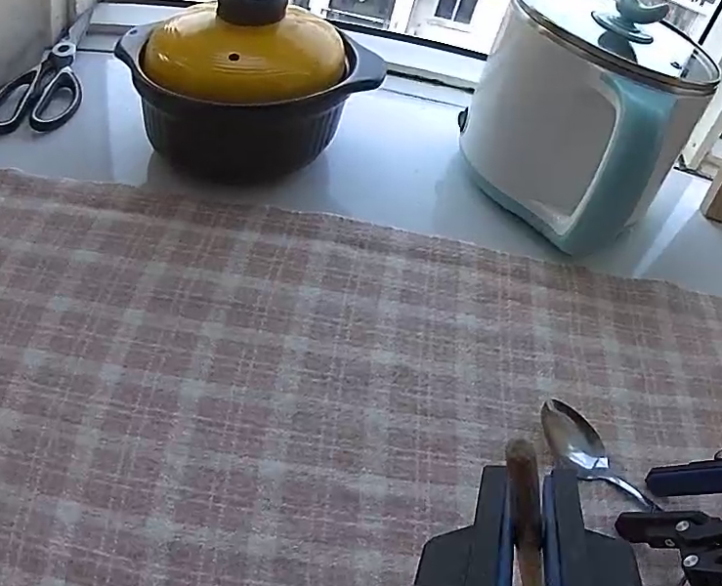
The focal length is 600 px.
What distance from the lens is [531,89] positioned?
377 millimetres

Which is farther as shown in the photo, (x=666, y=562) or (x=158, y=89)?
(x=158, y=89)

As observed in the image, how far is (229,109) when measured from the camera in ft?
1.166

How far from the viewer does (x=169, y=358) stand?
1.033 feet

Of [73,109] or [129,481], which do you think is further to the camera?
[73,109]

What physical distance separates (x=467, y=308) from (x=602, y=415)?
4.17 inches

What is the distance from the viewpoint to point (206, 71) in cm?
35.7

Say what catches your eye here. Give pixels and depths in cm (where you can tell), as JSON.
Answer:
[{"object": "white-and-teal cooker", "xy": [581, 128], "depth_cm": 35.9}, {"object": "wooden chopstick", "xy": [525, 548]}, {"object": "yellow-lidded black pot", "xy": [249, 89], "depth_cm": 36.0}]

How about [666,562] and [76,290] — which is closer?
[666,562]

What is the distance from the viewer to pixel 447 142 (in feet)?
1.651

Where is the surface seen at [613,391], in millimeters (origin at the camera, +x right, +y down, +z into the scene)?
(153, 60, 341)

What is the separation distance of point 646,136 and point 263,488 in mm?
289

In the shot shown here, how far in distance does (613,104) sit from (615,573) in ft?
1.061

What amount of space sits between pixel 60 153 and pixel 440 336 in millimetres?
326

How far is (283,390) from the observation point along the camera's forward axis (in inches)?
12.30

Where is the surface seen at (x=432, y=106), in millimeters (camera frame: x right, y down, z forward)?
(60, -173, 541)

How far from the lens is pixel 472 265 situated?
397 mm

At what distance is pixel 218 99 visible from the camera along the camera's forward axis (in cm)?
35.9
